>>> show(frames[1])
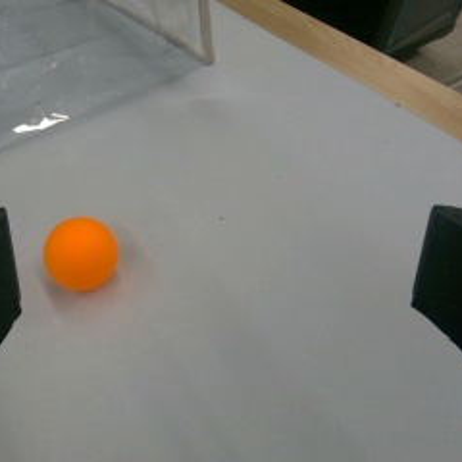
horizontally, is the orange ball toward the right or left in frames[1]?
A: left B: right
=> A
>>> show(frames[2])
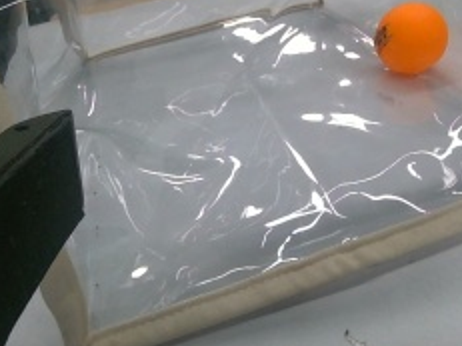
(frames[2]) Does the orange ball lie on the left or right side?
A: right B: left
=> A
